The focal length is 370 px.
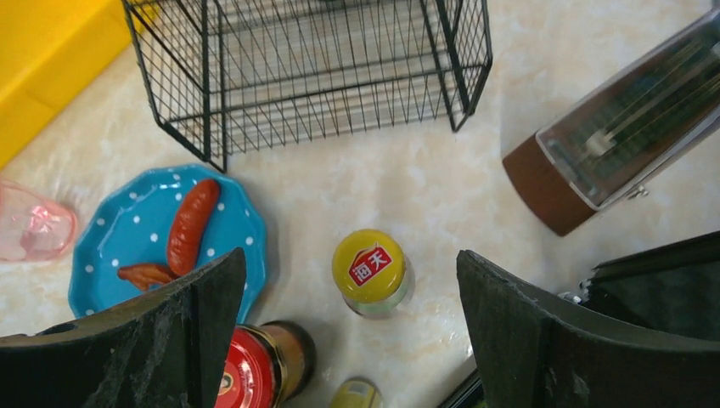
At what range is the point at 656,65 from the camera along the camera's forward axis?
0.678 feet

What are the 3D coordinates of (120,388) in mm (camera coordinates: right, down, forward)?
(-46, 35, 69)

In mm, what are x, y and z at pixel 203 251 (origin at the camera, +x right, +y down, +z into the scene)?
(-154, 44, 360)

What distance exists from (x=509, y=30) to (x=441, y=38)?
0.251 feet

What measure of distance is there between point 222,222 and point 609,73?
428mm

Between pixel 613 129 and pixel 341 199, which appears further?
pixel 341 199

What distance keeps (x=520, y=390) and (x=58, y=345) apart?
9.7 cm

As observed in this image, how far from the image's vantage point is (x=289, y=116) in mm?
400

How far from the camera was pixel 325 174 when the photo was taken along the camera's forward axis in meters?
0.381

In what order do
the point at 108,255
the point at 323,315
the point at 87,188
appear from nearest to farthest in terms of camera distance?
the point at 323,315 < the point at 108,255 < the point at 87,188

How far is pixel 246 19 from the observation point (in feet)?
1.452

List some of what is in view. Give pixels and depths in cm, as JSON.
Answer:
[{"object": "yellow-capped bottle", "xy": [368, 265], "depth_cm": 16.2}, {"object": "brown box", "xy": [594, 136], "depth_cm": 25.8}]

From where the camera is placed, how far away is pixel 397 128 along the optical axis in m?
0.387

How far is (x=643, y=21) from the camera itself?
0.394 m

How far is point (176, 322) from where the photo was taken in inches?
3.55

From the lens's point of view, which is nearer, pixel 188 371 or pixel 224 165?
pixel 188 371

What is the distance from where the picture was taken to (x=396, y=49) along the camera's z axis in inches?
16.16

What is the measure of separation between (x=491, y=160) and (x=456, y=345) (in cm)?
18.1
